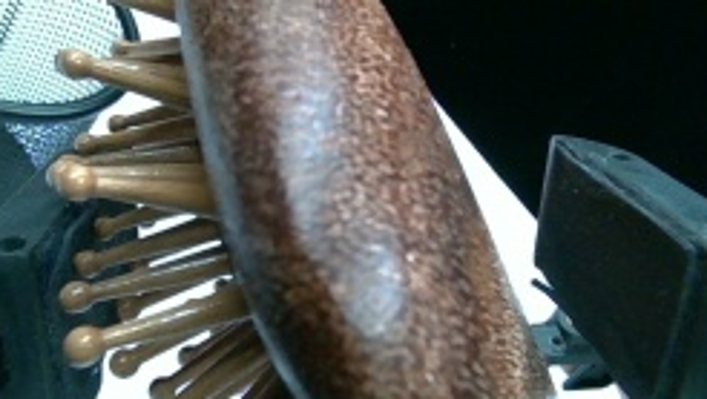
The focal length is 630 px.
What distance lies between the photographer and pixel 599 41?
1.161 meters

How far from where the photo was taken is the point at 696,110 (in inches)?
43.69

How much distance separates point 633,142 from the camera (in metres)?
1.171

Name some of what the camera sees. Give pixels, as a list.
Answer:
- bristles (139, 265)

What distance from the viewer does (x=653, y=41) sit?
111.7 cm

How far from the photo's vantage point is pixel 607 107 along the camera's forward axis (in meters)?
1.180

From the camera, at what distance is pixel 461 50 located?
1.286m

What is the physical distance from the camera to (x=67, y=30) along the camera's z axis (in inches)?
8.47
